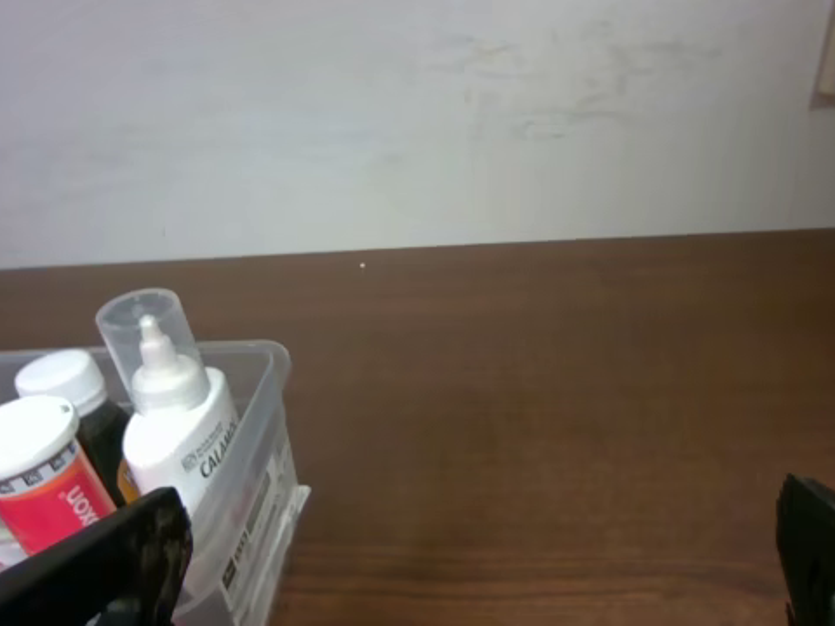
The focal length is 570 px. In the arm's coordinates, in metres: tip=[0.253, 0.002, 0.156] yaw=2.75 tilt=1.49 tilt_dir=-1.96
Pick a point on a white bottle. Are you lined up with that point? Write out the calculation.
White bottle: pixel (178, 433)
Going straight down, the gripper lands: below the picture
Error right in the picture: about -0.119 m
Error up in the picture: about 0.107 m
Picture right, in the arm's axes = (cos(yaw), sin(yaw)) = (cos(2.75), sin(2.75)) = (-0.924, 0.382)
Picture up, in the arm's axes = (-sin(yaw), cos(yaw)) = (-0.382, -0.924)
Move = error right * picture right + error up * picture up = -0.119 * (-0.924, 0.382) + 0.107 * (-0.382, -0.924) = (0.069, -0.144) m
New position = tip + move = (0.253, 0.002) + (0.069, -0.144) = (0.322, -0.142) m
Distance to move = sqrt(0.069^2 + (-0.144)^2) = 0.160 m
Lined up (within 0.02 m)? 0.160 >= 0.02, so no
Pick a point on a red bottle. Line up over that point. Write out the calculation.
Red bottle: pixel (26, 479)
Going straight down, the gripper lands: below the picture
Error right in the picture: about -0.133 m
Error up in the picture: about 0.054 m
Picture right, in the arm's axes = (cos(yaw), sin(yaw)) = (cos(2.75), sin(2.75)) = (-0.924, 0.382)
Picture up, in the arm's axes = (-sin(yaw), cos(yaw)) = (-0.382, -0.924)
Move = error right * picture right + error up * picture up = -0.133 * (-0.924, 0.382) + 0.054 * (-0.382, -0.924) = (0.102, -0.101) m
New position = tip + move = (0.253, 0.002) + (0.102, -0.101) = (0.355, -0.099) m
Distance to move = sqrt(0.102^2 + (-0.101)^2) = 0.144 m
Already lined up (within 0.02 m)? 0.144 >= 0.02, so no
